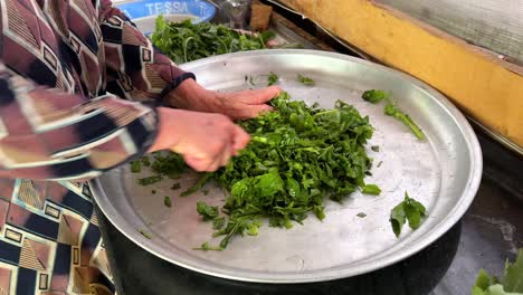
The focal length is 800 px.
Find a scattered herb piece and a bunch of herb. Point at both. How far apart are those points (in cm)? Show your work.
Scattered herb piece: at (407, 213), depth ≈ 115.5 cm
Bunch of herb: at (294, 167), depth ≈ 121.1 cm
Offset in the image plane ≈ 17.3 cm
Depth offset = 121.1 − 115.5 = 5.6 cm
Straight-line distance = √(offset in the image plane² + depth offset²) = √(17.3² + 5.6²) = 18.2 cm
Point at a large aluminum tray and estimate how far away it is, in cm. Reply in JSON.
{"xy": [340, 228], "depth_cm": 116.3}
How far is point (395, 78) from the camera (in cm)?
140.5
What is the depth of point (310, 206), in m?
1.20
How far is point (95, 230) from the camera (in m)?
1.26
